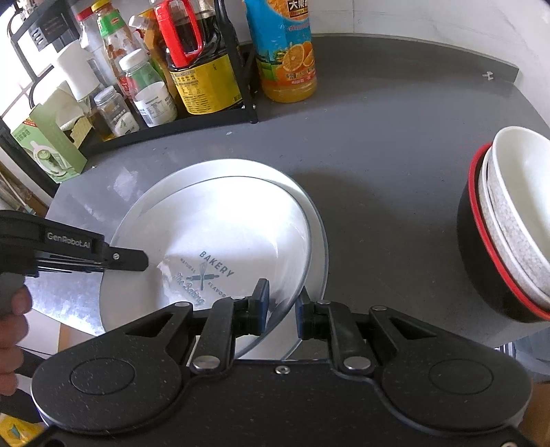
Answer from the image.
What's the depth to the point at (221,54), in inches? 10.1 inches.
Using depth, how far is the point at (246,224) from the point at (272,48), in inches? 9.2 inches.
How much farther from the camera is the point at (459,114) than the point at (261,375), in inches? 9.7 inches.
